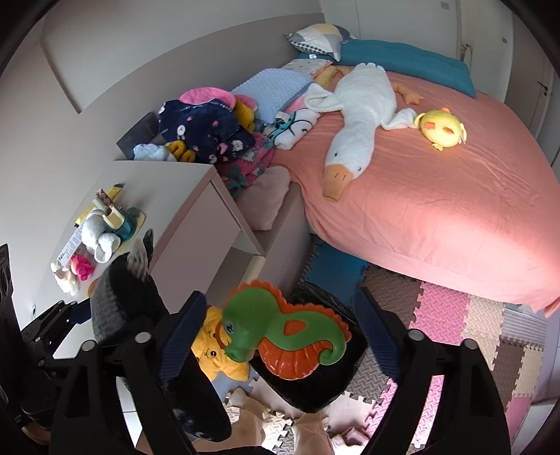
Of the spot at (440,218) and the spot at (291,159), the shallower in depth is the spot at (440,218).
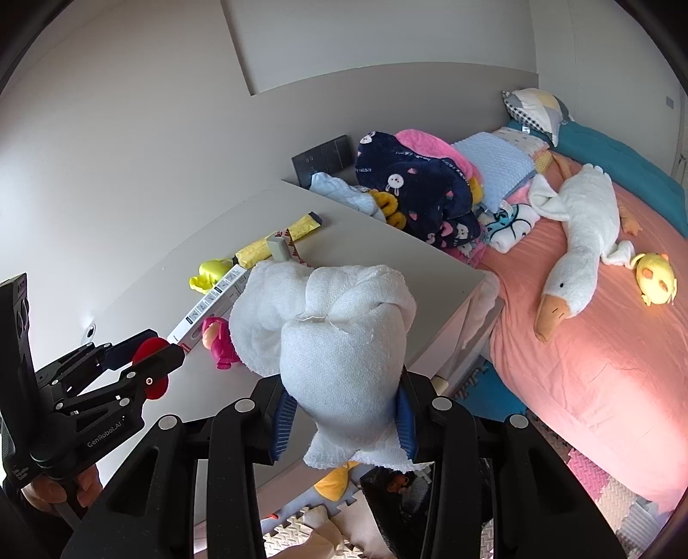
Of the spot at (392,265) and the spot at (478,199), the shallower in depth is the spot at (392,265).
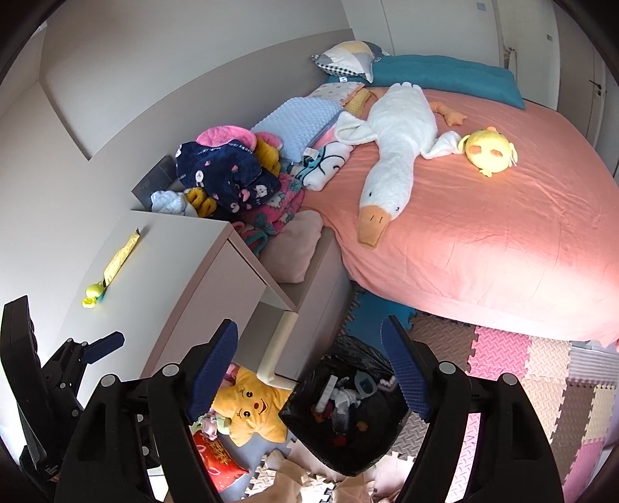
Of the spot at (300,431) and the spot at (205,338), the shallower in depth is the spot at (205,338).
